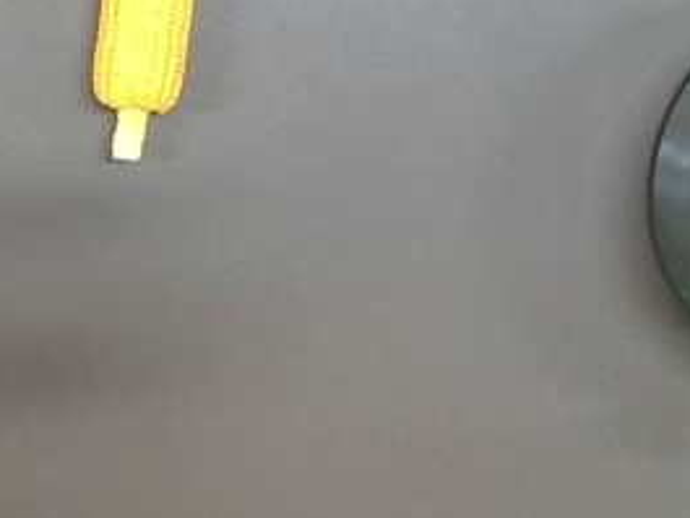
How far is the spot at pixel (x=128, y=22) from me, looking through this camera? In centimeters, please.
52.6 cm

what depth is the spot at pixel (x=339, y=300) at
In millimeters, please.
620 mm

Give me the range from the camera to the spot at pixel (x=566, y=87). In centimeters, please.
61.4 cm

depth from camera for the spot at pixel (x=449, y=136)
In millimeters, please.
609 mm

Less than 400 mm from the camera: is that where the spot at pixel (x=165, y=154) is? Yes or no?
No

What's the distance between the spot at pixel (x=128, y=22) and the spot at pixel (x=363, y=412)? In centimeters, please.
27.8 cm

